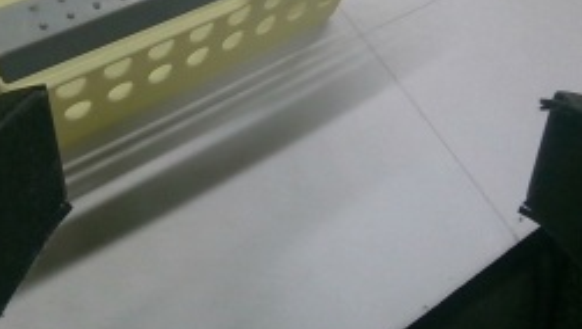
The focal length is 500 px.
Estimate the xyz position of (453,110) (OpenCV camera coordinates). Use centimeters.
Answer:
(6.8, -2.3, 21.7)

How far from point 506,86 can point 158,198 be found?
6.26 inches

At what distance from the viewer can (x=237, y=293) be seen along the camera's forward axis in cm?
16.7

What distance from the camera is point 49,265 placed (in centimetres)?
15.8

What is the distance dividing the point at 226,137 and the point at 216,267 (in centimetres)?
4.9

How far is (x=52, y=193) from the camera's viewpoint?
0.279ft

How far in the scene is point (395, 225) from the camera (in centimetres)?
19.0

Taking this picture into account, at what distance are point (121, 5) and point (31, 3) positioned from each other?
18 mm

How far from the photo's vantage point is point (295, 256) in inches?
6.96

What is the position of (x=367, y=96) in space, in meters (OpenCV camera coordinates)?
(0.031, -0.028, 0.209)

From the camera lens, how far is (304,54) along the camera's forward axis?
0.690ft

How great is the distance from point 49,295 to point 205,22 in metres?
0.099

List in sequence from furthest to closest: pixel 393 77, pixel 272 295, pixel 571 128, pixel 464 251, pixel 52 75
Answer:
1. pixel 393 77
2. pixel 464 251
3. pixel 272 295
4. pixel 52 75
5. pixel 571 128

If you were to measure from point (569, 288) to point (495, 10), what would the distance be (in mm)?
131

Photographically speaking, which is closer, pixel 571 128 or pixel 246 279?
pixel 571 128

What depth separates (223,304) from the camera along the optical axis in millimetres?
165

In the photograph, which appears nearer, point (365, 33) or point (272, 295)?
point (272, 295)

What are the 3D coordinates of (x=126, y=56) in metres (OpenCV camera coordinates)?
(-0.047, -0.031, 0.140)

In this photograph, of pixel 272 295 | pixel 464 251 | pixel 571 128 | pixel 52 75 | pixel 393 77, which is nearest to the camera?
pixel 571 128

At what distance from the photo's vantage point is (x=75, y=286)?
0.515ft

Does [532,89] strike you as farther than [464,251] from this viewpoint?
Yes

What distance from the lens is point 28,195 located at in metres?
0.078

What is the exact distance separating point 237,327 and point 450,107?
12.7 cm
